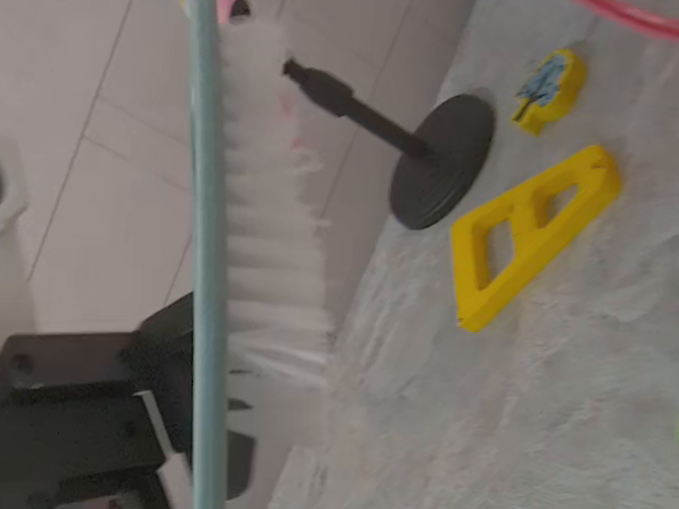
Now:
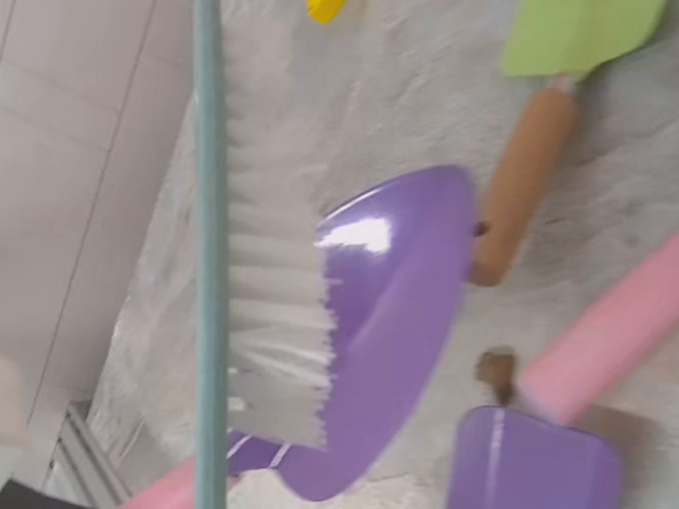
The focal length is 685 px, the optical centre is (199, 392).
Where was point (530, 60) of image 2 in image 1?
out of view
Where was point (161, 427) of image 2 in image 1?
out of view
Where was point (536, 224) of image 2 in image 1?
out of view
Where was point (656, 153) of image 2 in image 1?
out of view
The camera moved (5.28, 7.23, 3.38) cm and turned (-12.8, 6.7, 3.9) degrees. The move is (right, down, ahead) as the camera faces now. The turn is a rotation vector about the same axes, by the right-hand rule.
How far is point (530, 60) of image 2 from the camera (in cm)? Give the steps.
Same point in image 1: out of view, so can't triangulate
Depth ≈ 33.0 cm
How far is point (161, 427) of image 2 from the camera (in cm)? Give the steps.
Same point in image 1: out of view, so can't triangulate
Depth ≈ 60.2 cm
